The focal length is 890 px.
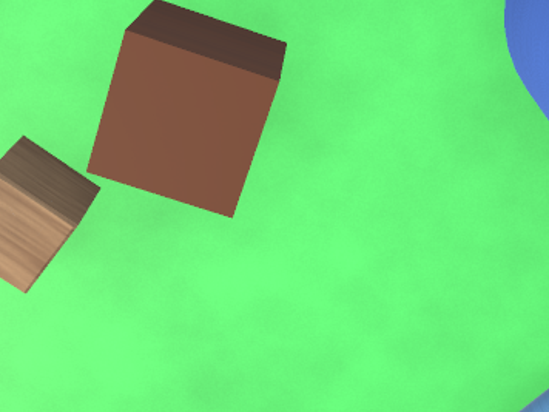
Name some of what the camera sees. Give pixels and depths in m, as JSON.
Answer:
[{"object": "cube", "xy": [187, 107], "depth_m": 0.252}, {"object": "block", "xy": [23, 213], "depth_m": 0.284}]

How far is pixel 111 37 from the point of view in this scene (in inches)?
11.44

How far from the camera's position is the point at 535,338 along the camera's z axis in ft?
1.076

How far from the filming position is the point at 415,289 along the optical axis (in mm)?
322

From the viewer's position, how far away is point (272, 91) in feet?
0.815

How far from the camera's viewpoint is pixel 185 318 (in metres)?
0.333

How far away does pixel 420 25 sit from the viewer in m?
0.282

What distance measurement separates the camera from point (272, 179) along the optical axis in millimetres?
308

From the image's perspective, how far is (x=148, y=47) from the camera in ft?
0.805
